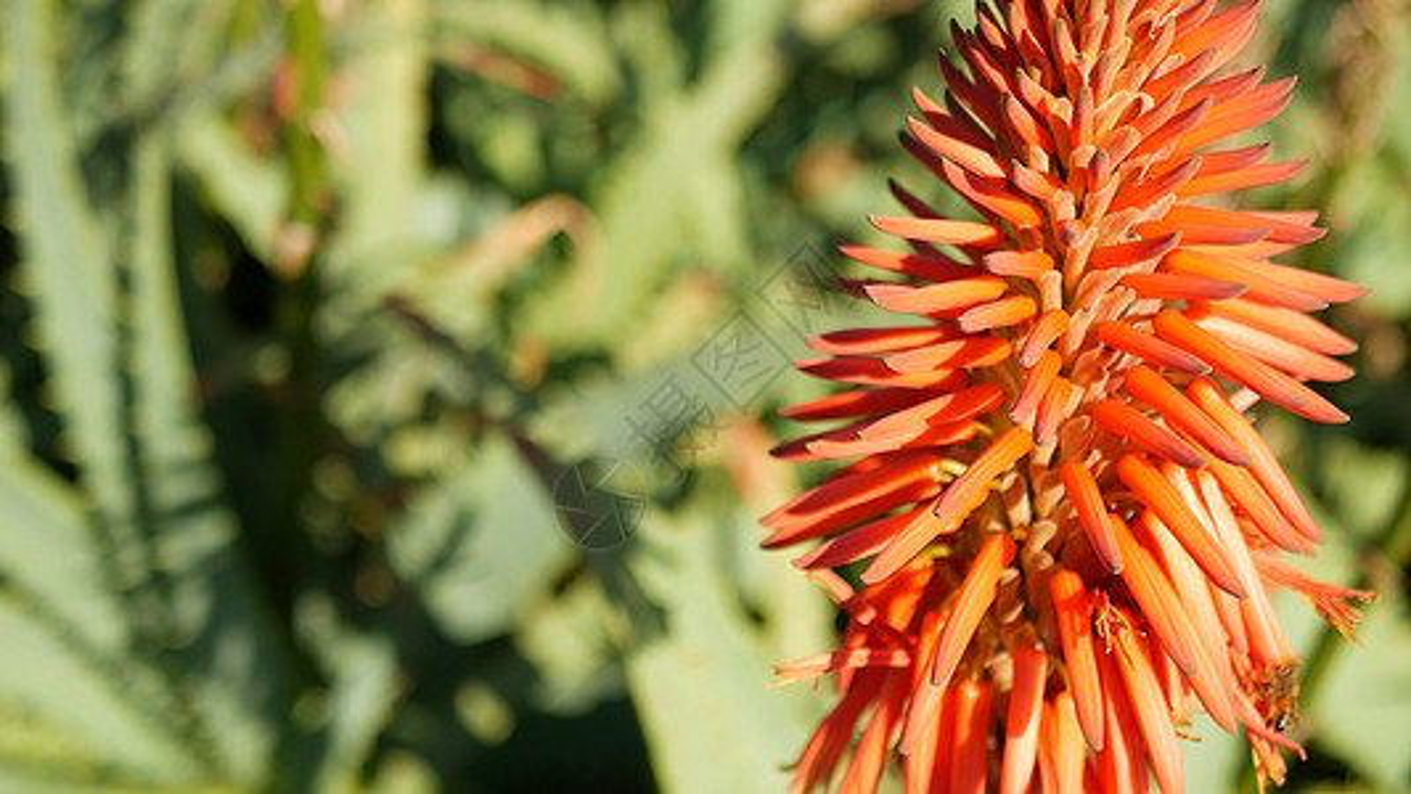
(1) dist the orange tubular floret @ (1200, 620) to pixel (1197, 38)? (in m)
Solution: 0.083 meters
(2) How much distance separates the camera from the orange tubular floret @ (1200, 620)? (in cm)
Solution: 27.1 centimeters
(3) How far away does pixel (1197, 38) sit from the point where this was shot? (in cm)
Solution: 27.8 centimeters
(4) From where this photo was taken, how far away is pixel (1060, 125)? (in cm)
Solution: 27.8 centimeters
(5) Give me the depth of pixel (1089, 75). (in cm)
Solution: 27.3 centimeters
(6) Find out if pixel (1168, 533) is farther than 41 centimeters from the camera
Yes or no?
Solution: no
